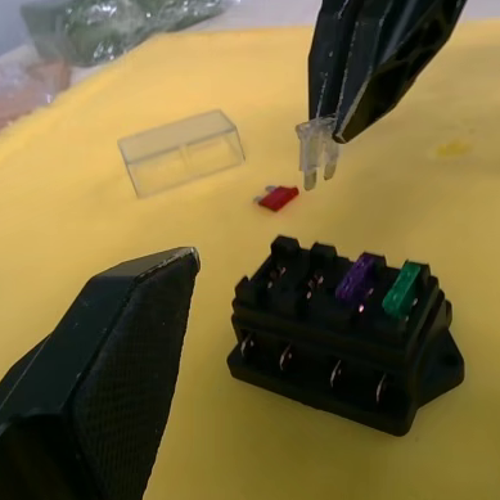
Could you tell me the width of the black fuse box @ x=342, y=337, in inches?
About 2.0in.
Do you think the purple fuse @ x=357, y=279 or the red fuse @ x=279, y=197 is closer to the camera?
The purple fuse.
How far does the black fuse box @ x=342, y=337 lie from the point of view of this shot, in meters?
About 0.148m.
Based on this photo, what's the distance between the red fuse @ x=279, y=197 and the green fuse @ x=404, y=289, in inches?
About 5.0in.
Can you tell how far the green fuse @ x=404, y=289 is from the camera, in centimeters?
About 14.9cm.
